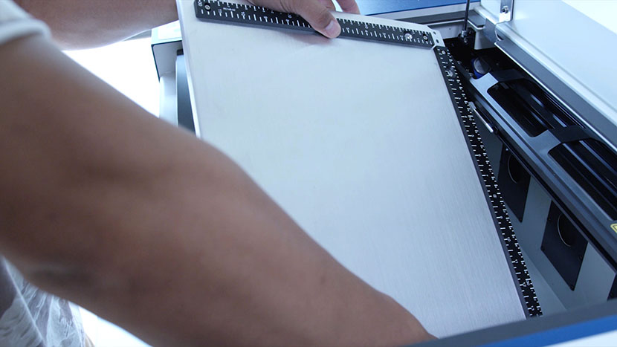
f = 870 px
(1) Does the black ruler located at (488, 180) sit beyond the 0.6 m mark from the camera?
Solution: yes
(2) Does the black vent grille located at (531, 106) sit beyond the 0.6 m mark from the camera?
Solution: yes
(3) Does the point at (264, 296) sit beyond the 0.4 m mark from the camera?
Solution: yes
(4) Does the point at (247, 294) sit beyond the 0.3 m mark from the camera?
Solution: yes
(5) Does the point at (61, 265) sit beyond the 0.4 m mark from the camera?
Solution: yes
